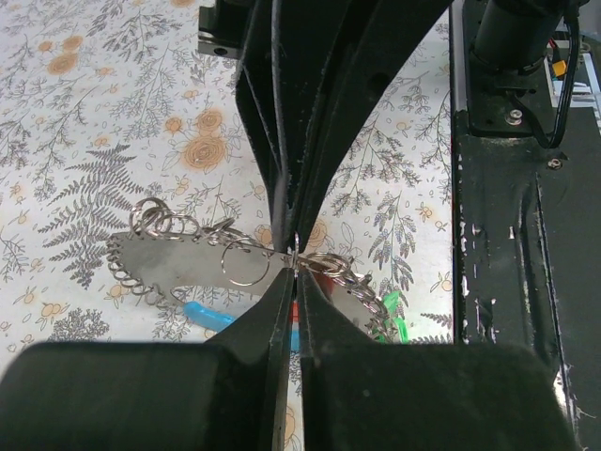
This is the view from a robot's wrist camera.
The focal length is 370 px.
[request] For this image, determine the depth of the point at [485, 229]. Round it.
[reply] ~0.29 m
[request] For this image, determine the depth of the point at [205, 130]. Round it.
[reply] ~0.38 m
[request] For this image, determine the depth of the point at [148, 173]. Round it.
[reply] ~0.36 m
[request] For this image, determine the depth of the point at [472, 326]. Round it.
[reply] ~0.26 m
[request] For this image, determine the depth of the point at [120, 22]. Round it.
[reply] ~0.49 m
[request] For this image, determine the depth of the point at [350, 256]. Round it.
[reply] ~0.29 m
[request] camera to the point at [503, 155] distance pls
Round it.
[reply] ~0.32 m
